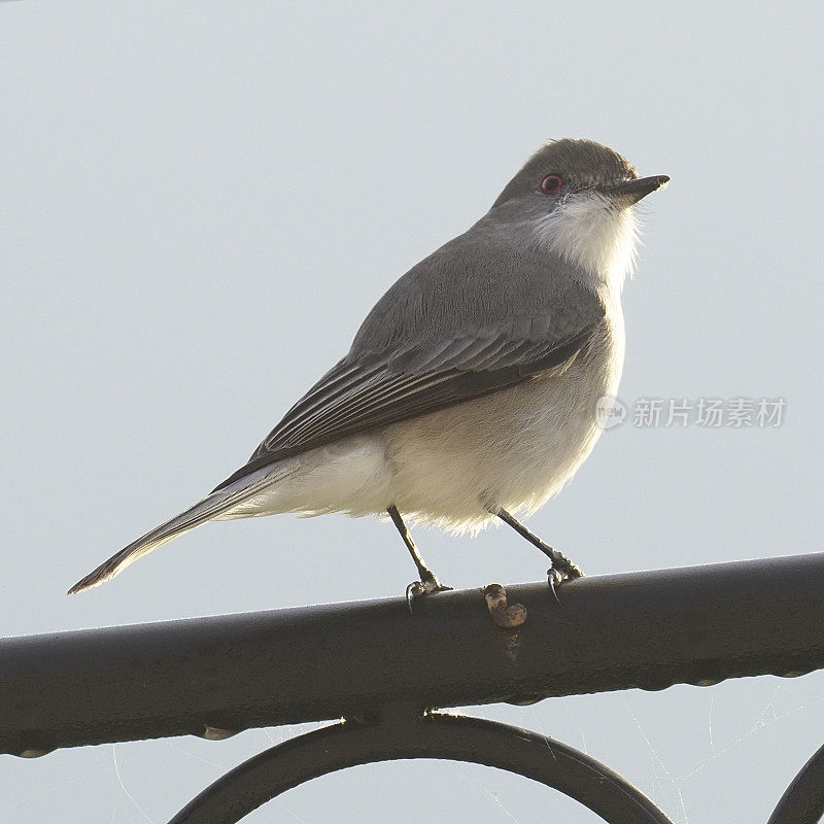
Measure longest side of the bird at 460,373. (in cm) 18.3
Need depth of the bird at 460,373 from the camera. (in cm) 41.4
